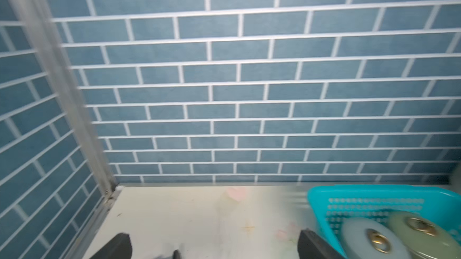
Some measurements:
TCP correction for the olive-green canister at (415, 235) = right 302 millimetres, then down 156 millimetres
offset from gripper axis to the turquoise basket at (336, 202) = right 227 millimetres, then down 165 millimetres
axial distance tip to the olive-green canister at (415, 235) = 109 millimetres
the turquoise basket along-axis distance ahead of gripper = 176 millimetres
